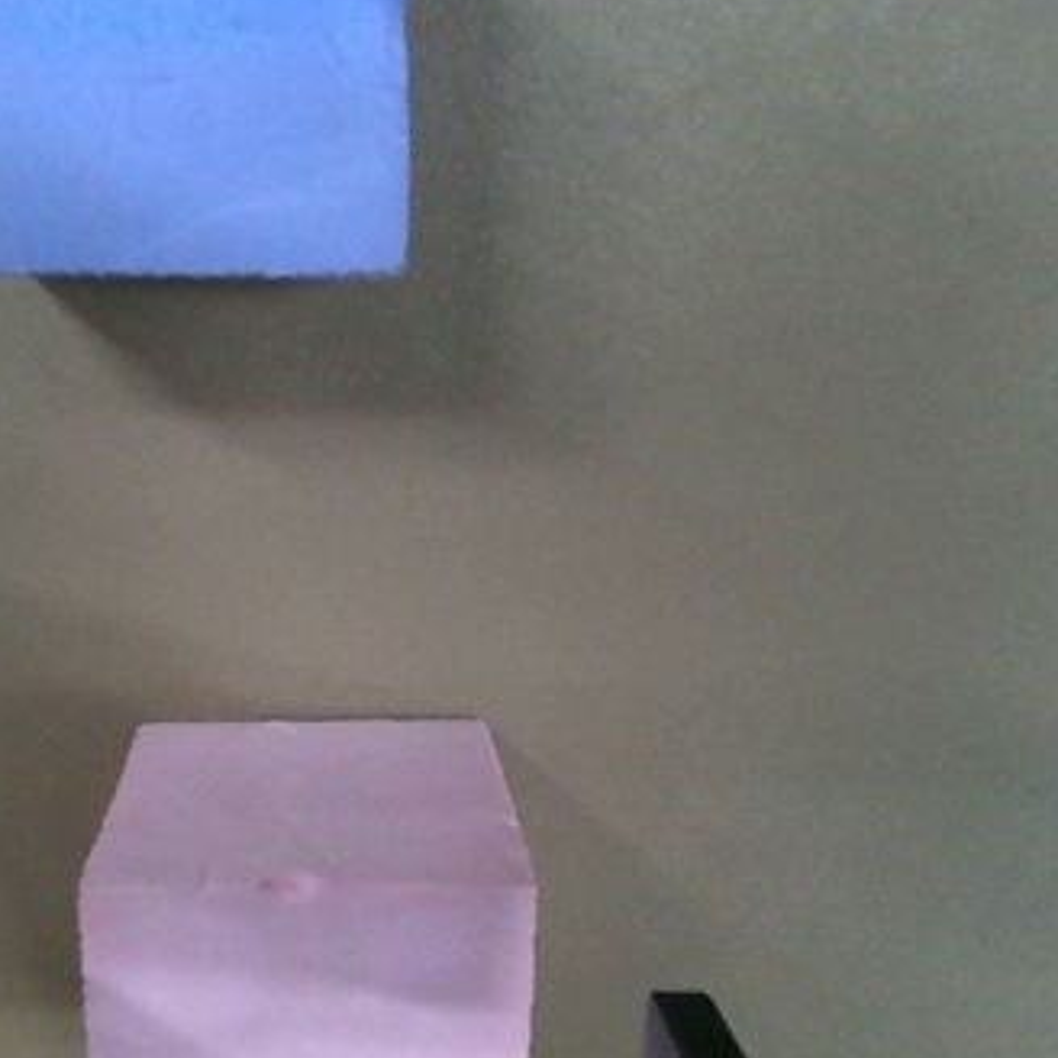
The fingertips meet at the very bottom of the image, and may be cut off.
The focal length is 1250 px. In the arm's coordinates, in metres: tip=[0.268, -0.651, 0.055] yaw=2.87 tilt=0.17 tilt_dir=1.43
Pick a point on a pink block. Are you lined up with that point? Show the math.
Pink block: at (311, 982)
Spot straight below the gripper: (280, 1054)
Offset right in the picture ≈ 0.005 m
Offset up in the picture ≈ 0.012 m
Picture right, in the arm's axes = (cos(yaw), sin(yaw)) = (cos(2.87), sin(2.87)) = (-0.963, 0.268)
Picture up, in the arm's axes = (-sin(yaw), cos(yaw)) = (-0.268, -0.963)
Move = offset right * picture right + offset up * picture up = 0.005 * (-0.963, 0.268) + 0.012 * (-0.268, -0.963) = (-0.008, -0.010) m
Goal = tip + move = (0.268, -0.651) + (-0.008, -0.010) = (0.260, -0.661) m
Distance to move = sqrt((-0.008)^2 + (-0.010)^2) = 0.013 m
Lined up (within 0.02 m)? 0.013 < 0.02, so yes
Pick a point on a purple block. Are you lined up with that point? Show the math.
Purple block: at (308, 1053)
Spot straight below the gripper: (280, 1054)
Offset right in the picture ≈ 0.004 m
Offset up in the picture ≈ 0.002 m
Picture right, in the arm's axes = (cos(yaw), sin(yaw)) = (cos(2.87), sin(2.87)) = (-0.963, 0.268)
Picture up, in the arm's axes = (-sin(yaw), cos(yaw)) = (-0.268, -0.963)
Move = offset right * picture right + offset up * picture up = 0.004 * (-0.963, 0.268) + 0.002 * (-0.268, -0.963) = (-0.004, -0.001) m
Goal = tip + move = (0.268, -0.651) + (-0.004, -0.001) = (0.264, -0.652) m
Distance to move = sqrt((-0.004)^2 + (-0.001)^2) = 0.004 m
Lined up (within 0.02 m)? 0.004 < 0.02, so yes
